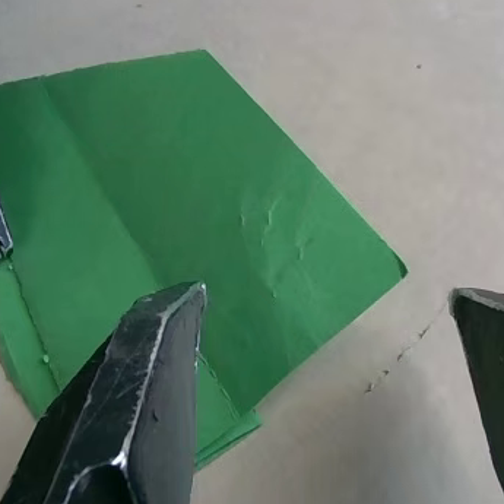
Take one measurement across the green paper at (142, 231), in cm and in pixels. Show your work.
Actual span ~ 9.4 cm
Edges: (3, 361), (266, 117)
Apparent span = sqrt((266 - 3)**2 + (361 - 117)**2) = 359 px
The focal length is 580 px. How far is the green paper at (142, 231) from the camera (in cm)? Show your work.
Distance from the camera = focal length * actual span / apparent span = 580 * 9.4 / 359 = 15.2 cm
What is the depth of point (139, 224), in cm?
15.1
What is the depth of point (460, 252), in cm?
13.8
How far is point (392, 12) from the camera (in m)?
0.192
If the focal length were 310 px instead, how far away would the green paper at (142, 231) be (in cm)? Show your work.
Distance from the camera = focal length * actual span / apparent span = 310 * 9.4 / 359 = 8.1 cm
